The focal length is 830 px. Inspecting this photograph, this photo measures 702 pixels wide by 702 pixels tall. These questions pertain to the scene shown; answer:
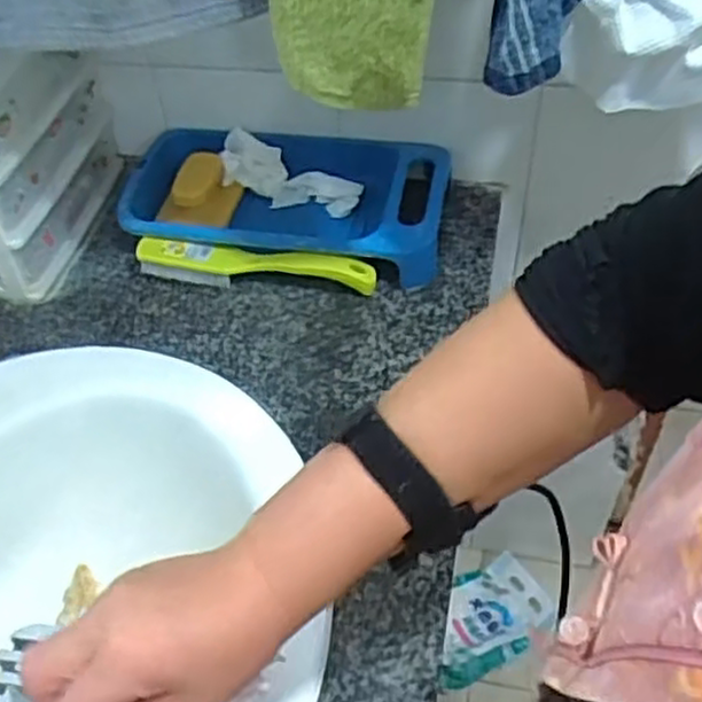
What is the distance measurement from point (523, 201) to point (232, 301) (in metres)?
0.349

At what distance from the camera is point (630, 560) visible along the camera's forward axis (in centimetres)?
29.4

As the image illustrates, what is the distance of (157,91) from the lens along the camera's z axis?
0.903m

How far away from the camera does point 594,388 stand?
0.363 meters

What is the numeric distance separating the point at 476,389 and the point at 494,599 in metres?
1.097

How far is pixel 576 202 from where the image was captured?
3.037ft

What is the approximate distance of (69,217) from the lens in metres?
0.844

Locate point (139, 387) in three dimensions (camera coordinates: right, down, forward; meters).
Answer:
(-0.183, 0.031, 0.706)

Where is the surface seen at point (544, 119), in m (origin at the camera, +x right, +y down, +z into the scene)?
(0.192, -0.230, 0.844)

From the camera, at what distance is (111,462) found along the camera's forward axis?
71.2 cm

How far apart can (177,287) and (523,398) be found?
50.9 cm

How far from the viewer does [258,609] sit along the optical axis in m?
0.368

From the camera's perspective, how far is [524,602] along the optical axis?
4.495ft

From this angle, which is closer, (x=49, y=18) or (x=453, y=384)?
(x=453, y=384)

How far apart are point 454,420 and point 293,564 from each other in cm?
9.7

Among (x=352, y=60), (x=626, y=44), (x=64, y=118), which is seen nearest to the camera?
(x=352, y=60)

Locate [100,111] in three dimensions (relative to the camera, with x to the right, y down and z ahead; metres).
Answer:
(-0.275, -0.263, 0.893)

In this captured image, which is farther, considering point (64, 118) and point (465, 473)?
point (64, 118)

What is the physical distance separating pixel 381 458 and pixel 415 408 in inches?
1.07

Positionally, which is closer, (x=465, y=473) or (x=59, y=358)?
(x=465, y=473)

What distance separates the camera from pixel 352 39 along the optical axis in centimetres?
53.9

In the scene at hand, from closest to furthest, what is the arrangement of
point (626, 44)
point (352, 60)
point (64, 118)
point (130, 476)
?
point (352, 60)
point (626, 44)
point (130, 476)
point (64, 118)

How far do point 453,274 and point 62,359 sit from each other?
0.378 m
